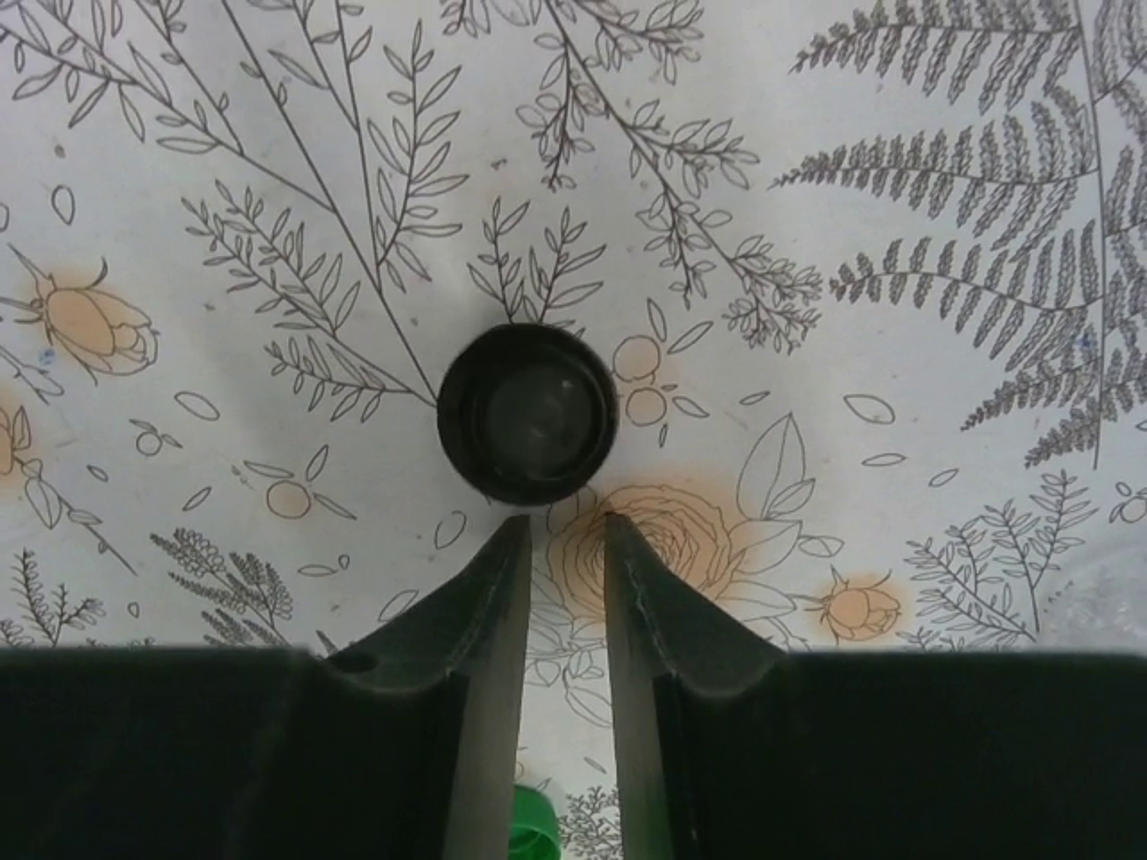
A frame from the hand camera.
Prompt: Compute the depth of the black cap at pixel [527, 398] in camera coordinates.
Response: Roughly 0.129 m.

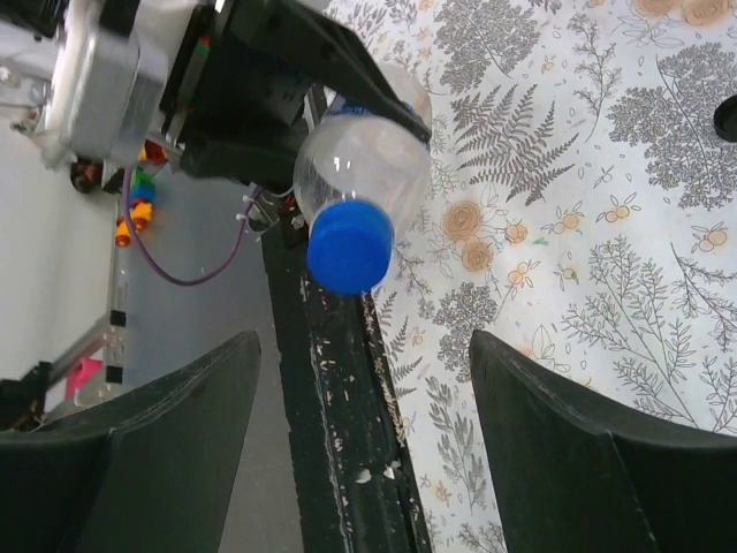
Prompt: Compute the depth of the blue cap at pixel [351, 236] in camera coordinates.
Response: Roughly 0.153 m.

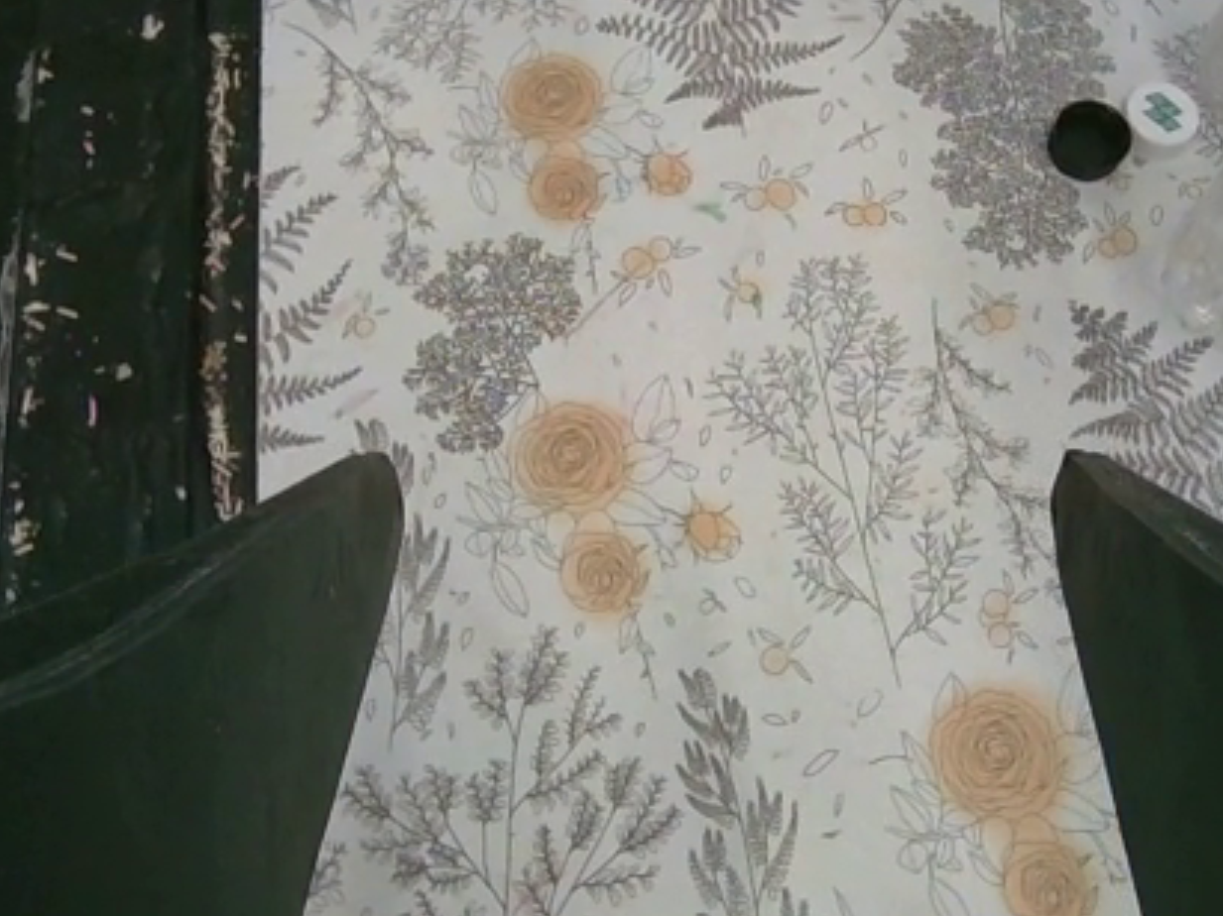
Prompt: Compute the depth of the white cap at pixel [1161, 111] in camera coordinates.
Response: Roughly 0.454 m.

